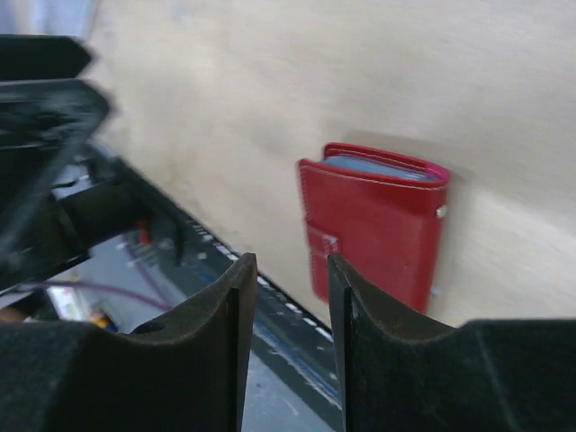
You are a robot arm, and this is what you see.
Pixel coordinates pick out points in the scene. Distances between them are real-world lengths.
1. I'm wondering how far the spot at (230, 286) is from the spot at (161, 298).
~453 mm
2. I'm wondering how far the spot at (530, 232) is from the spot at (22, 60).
~234 mm
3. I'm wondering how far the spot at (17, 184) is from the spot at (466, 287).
~203 mm
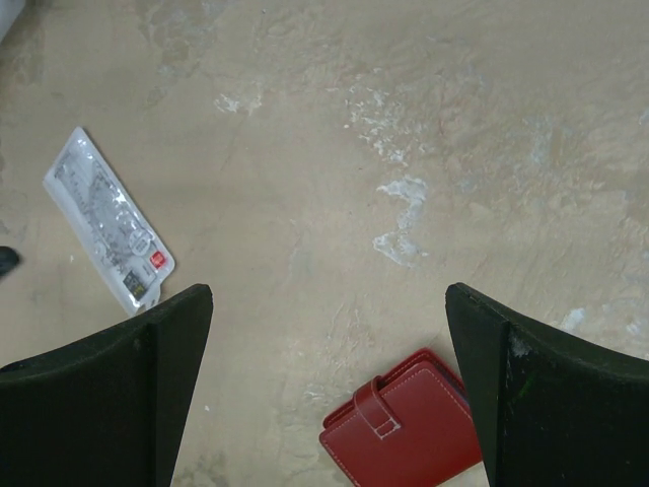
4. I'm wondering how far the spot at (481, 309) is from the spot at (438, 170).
~154 mm
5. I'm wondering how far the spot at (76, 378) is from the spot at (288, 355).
~249 mm
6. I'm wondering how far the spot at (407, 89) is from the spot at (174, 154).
~201 mm
